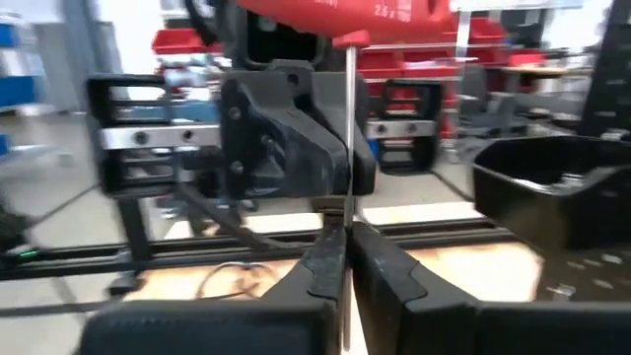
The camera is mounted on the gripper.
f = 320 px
The red handle located at column 345, row 20 is how far from the camera?
A: 9 cm B: 5 cm
Answer: A: 9 cm
wrist view, how much up or down to line the jaws with the red handle located at column 345, row 20?
A: up by 7 cm B: down by 7 cm
Answer: A: up by 7 cm
